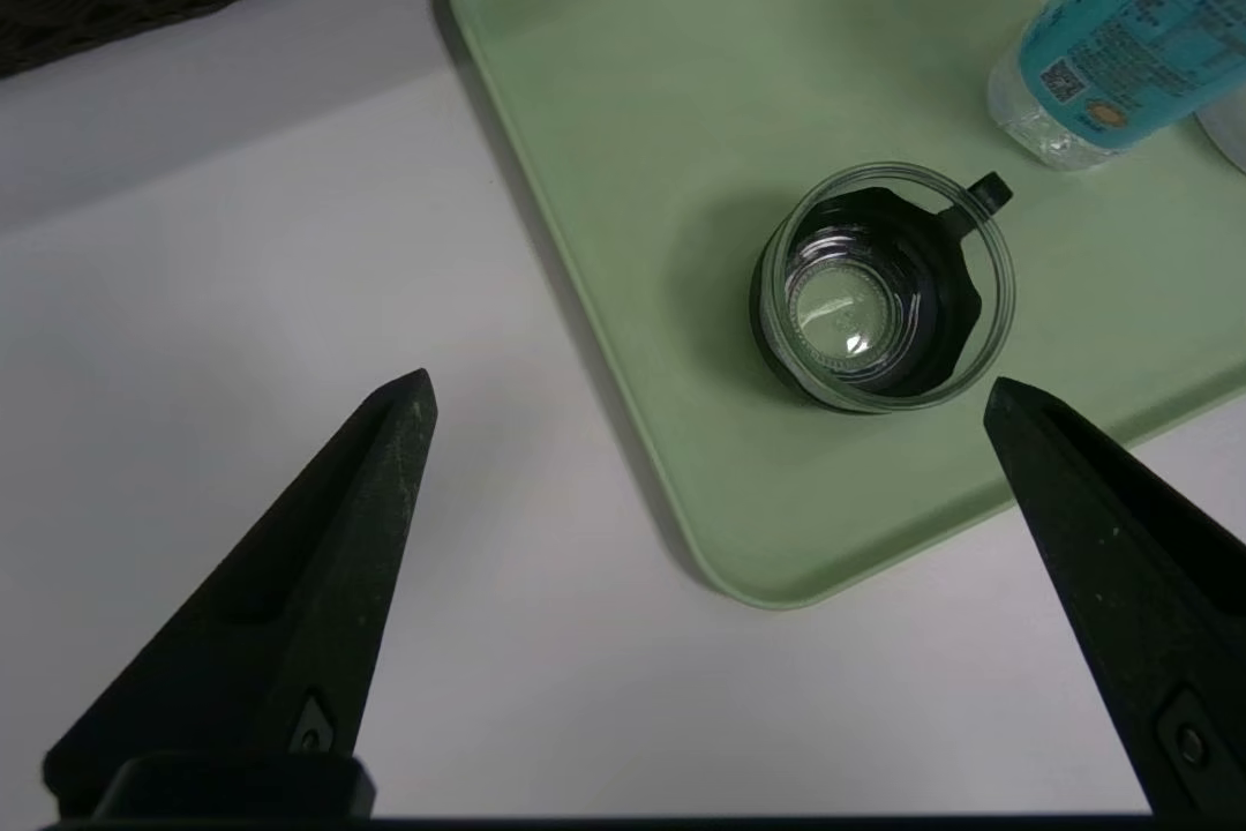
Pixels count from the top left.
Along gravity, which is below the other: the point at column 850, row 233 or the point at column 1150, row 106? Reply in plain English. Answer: Of the point at column 850, row 233 and the point at column 1150, row 106, the point at column 850, row 233 is lower.
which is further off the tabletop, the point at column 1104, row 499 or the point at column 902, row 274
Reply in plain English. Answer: Of the point at column 1104, row 499 and the point at column 902, row 274, the point at column 1104, row 499 is higher.
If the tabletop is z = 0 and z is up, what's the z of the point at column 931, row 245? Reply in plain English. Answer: Measured up from the tabletop, the point at column 931, row 245 is at 2.9 cm.
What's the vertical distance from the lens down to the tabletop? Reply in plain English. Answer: The lens's height over the tabletop is 26.5 cm.
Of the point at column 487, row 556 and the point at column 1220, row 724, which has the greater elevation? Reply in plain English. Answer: The one that's higher is the point at column 1220, row 724.
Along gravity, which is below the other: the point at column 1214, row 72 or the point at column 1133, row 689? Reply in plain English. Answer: The one that's lower is the point at column 1214, row 72.
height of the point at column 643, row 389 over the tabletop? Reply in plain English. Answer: Relative to the tabletop, the height of the point at column 643, row 389 is 0.0 cm.
